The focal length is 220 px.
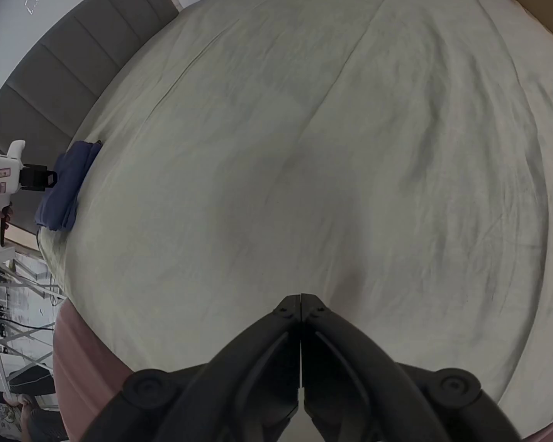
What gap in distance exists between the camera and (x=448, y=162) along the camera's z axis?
0.408 feet

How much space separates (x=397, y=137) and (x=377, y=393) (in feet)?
0.541

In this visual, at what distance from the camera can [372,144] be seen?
0.490 ft

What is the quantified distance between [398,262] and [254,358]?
0.105 m

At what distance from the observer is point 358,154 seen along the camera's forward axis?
0.150 meters

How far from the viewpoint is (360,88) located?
6.62 inches

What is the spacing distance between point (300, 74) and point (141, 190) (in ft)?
0.727

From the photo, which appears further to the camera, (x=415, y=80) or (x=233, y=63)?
(x=233, y=63)

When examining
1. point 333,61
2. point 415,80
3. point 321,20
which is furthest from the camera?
point 321,20

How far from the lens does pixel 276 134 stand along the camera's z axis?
0.593ft

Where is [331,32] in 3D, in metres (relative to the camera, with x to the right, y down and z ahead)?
(0.067, -0.251, 0.213)

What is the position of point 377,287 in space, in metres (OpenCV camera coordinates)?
(0.061, 0.042, 0.122)

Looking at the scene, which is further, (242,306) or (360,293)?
(242,306)

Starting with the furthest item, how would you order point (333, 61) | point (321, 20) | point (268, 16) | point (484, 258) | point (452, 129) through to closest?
point (268, 16) → point (321, 20) → point (333, 61) → point (452, 129) → point (484, 258)

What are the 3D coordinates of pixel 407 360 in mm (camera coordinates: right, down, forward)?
(78, 89, 102)

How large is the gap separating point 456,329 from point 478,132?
0.156 metres

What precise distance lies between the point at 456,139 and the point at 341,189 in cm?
10.7

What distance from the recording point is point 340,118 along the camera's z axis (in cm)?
16.5

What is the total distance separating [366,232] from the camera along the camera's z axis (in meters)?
0.133

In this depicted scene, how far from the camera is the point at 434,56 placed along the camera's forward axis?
0.502 ft

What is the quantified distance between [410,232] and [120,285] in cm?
27.7

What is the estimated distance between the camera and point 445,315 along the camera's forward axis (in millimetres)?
101

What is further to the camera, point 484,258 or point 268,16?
point 268,16
